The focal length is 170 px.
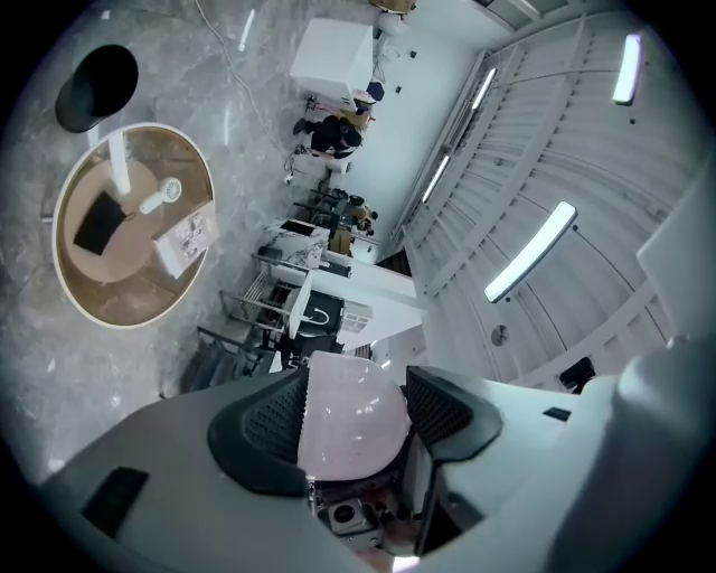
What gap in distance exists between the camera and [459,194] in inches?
116.37

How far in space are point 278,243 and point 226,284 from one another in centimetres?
90.4

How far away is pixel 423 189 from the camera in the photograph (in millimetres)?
4338

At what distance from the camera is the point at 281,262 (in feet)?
6.516

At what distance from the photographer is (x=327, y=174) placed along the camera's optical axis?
4.366 m

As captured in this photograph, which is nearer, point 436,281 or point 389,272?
point 436,281

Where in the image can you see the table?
(123, 291)

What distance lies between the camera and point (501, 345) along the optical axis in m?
1.183

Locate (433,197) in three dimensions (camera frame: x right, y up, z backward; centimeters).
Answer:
(189.5, 224.4, -380.4)

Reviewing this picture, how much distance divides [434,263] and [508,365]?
2.396m

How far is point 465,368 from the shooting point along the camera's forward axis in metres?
1.842

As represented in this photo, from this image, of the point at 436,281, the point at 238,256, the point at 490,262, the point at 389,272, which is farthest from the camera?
the point at 389,272

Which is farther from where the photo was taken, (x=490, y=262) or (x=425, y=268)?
(x=425, y=268)

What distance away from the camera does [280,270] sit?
2234 mm

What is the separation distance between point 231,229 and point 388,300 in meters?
2.197

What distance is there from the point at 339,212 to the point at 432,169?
3170mm

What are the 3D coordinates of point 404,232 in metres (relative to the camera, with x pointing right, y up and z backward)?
(1.321, 1.554, -4.684)

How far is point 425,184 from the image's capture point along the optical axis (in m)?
4.224
